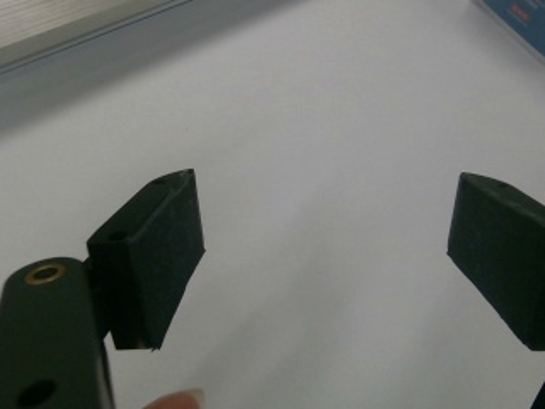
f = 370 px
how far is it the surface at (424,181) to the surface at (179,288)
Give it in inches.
6.2 inches
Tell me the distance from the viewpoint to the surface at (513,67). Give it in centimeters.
It's about 26.4 centimeters away.
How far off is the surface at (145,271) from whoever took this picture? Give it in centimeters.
7.9 centimeters.
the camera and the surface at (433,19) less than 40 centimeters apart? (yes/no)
Yes
